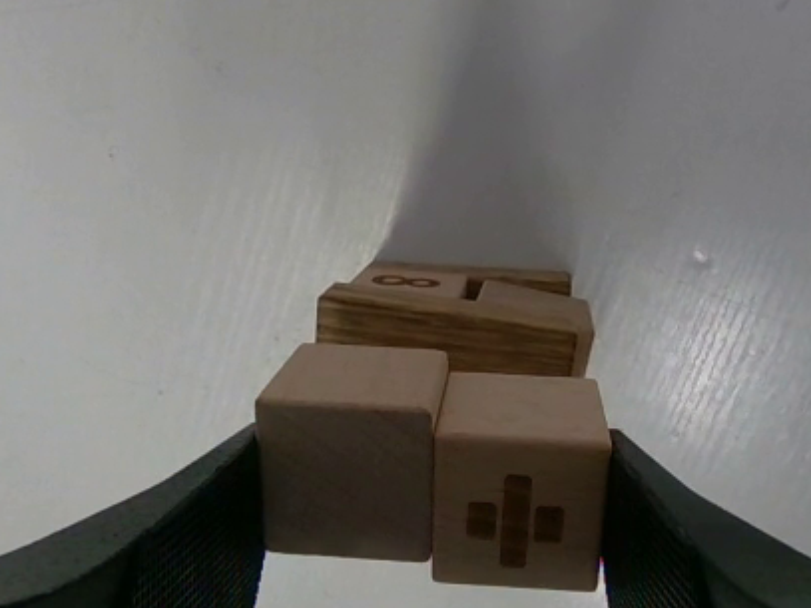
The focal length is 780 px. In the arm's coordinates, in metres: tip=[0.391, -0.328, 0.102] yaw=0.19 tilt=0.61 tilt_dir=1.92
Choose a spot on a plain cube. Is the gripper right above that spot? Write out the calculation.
Plain cube: at (349, 453)
Going straight down, the gripper lands at: (434, 442)
Error right in the image: about -0.011 m
Error up in the image: about 0.005 m
Image right, in the arm's axes = (cos(yaw), sin(yaw)) = (cos(0.19), sin(0.19)) = (0.982, 0.189)
Image up, in the arm's axes = (-sin(yaw), cos(yaw)) = (-0.189, 0.982)
Move = error right * image right + error up * image up = -0.011 * (0.982, 0.189) + 0.005 * (-0.189, 0.982) = (-0.012, 0.003) m
New position = tip + move = (0.391, -0.328) + (-0.012, 0.003) = (0.379, -0.325) m
Length of the move = sqrt((-0.012)^2 + 0.003^2) = 0.012 m
Lined up (within 0.02 m)? 0.012 < 0.02, so yes
